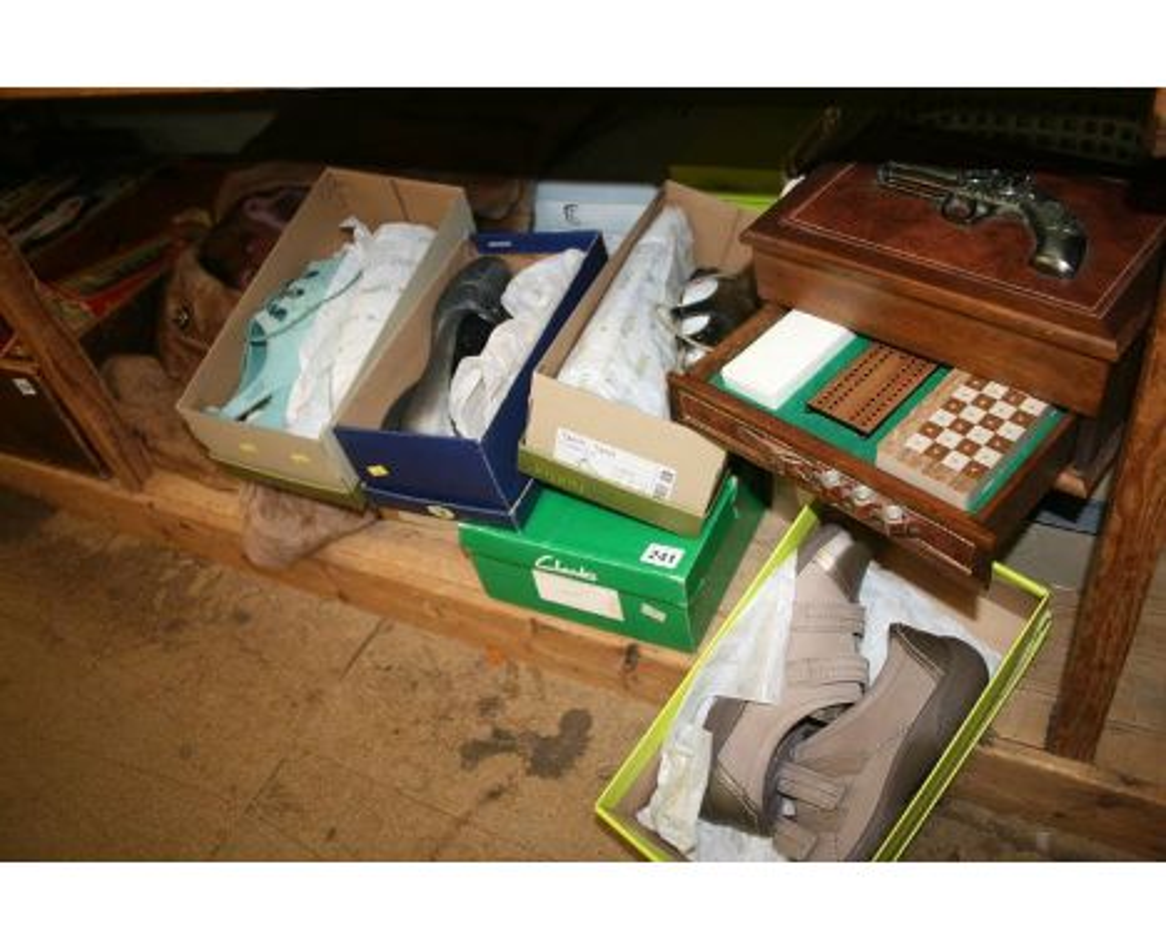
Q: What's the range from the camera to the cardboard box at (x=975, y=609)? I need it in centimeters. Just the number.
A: 92.8
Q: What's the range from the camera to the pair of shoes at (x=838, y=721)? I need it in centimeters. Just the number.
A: 83.4
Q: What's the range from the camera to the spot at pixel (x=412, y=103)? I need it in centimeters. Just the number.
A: 128.6
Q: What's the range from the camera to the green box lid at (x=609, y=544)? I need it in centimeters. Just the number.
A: 93.1
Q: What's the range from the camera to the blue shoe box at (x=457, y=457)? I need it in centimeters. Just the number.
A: 89.8
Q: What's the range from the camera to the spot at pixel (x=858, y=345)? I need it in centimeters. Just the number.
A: 77.6
